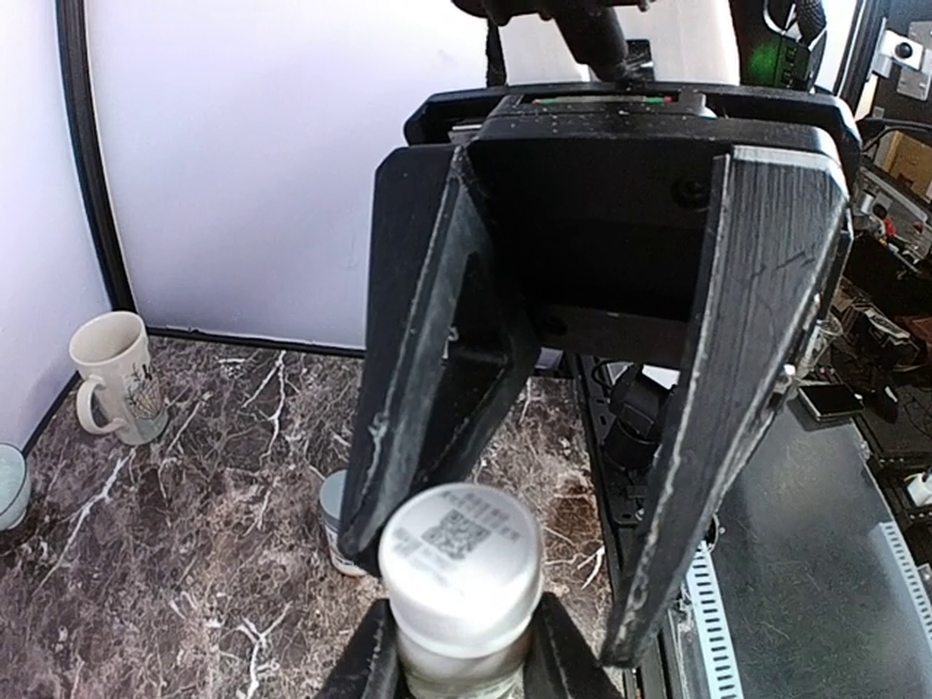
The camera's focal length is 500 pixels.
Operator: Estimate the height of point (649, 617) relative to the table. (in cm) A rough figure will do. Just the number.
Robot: 39
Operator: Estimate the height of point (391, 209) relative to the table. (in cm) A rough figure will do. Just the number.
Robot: 41
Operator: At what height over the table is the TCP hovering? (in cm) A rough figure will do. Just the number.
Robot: 35
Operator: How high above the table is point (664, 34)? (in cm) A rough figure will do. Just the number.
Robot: 45
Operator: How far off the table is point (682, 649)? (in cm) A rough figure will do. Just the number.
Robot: 0
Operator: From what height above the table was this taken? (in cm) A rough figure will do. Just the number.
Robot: 45
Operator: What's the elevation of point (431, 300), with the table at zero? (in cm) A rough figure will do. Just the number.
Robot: 40
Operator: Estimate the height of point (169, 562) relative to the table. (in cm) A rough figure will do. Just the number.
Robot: 0
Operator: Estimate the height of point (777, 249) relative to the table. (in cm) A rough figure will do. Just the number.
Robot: 43
